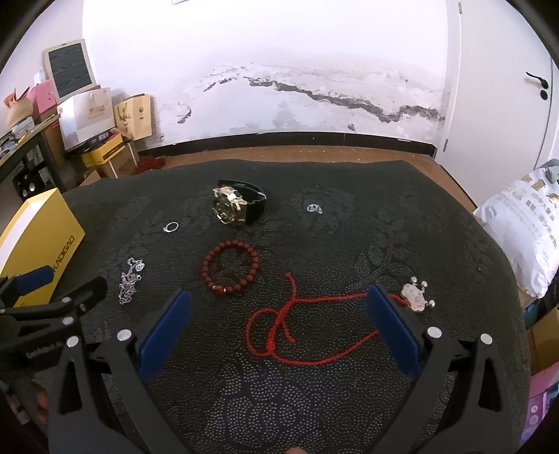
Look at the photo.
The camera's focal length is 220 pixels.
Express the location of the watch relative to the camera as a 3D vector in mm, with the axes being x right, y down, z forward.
-46, -30, 237
